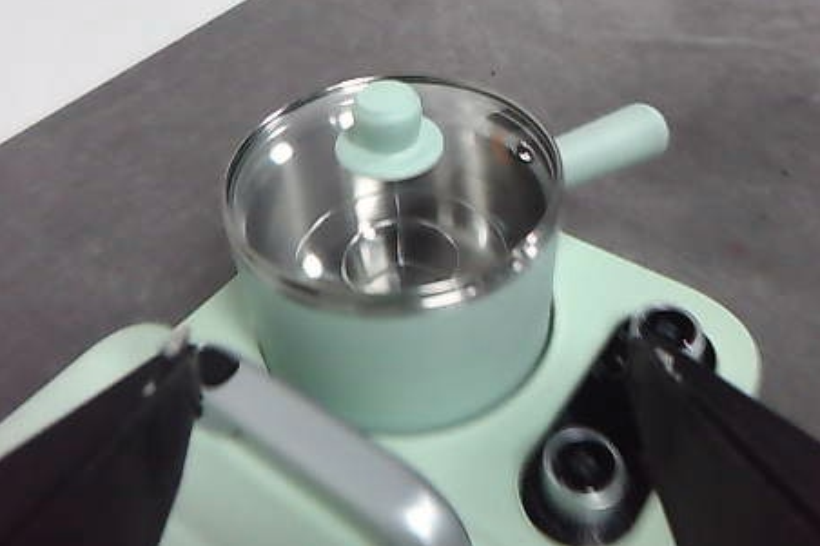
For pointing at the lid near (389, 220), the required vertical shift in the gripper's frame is down.
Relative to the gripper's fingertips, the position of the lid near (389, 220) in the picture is higher.
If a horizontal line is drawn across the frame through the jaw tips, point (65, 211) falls above it.
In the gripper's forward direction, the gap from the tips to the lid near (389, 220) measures 297 mm.
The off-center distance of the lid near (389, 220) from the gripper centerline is 16 mm left.
